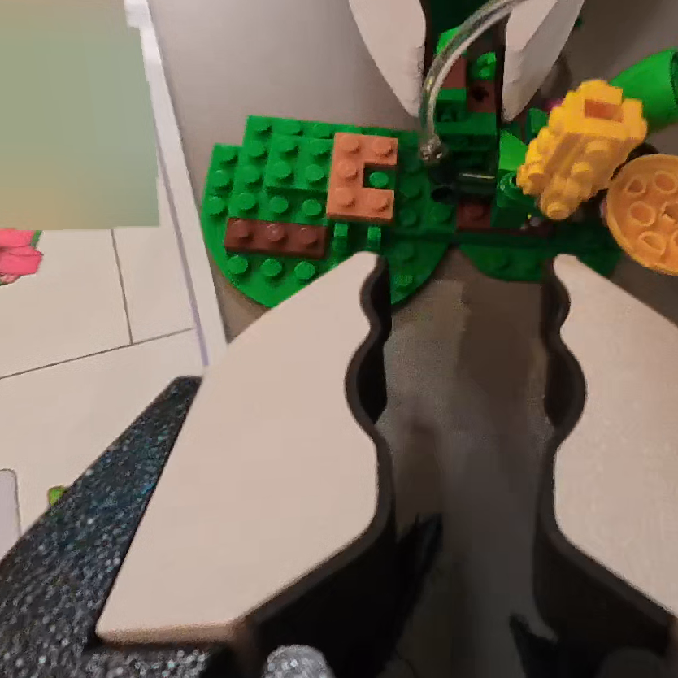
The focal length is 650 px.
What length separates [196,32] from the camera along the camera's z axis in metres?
0.20

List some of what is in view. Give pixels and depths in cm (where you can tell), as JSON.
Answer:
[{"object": "green cylinder", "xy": [659, 79], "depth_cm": 11.9}, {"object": "green plate", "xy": [271, 172], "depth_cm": 16.6}, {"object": "clear curved tube", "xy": [469, 28]}, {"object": "orange disc", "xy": [672, 215], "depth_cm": 13.5}]

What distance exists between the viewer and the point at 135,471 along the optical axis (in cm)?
8.5

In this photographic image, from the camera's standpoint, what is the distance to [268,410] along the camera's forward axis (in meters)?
0.09

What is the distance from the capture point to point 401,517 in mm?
147

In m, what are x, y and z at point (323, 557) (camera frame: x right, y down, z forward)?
(-0.001, 0.023, 0.071)

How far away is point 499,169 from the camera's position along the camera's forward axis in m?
0.15

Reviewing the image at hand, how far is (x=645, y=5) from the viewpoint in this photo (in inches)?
7.99

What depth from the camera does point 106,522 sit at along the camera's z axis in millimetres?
80

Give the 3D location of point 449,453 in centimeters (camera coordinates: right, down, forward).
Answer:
(2.7, 2.6, 15.1)

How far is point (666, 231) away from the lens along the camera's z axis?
0.13 metres
